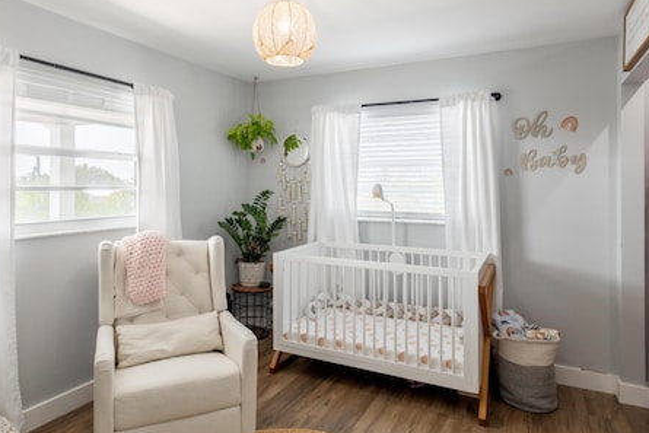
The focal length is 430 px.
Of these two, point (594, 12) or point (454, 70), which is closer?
point (594, 12)

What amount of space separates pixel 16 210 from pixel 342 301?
7.25ft

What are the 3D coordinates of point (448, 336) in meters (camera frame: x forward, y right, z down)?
(2.90, 0.81, 0.77)

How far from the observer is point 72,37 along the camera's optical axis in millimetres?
2481

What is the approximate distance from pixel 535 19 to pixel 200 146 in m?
2.60

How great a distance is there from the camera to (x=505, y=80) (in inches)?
123

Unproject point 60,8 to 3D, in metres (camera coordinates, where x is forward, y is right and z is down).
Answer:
(2.32, -1.52, -1.20)

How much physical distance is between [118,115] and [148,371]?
66.3 inches

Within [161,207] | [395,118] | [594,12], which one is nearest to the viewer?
[594,12]

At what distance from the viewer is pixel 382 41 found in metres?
2.95

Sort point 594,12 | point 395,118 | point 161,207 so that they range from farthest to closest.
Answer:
point 395,118
point 161,207
point 594,12

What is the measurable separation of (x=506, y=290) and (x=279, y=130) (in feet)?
7.73

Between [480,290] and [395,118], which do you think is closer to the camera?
[480,290]

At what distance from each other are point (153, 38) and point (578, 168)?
3.07 metres

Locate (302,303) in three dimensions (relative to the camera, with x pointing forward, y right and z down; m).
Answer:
(3.19, -0.16, 0.63)

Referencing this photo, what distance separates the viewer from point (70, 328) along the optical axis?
2.61m

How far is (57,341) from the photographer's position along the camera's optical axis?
2544mm

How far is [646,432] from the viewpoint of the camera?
2.51m

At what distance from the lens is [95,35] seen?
8.59ft

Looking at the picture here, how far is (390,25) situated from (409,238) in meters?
1.68

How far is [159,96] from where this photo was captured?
298 cm

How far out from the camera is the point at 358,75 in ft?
11.9

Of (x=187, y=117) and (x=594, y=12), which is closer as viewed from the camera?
(x=594, y=12)
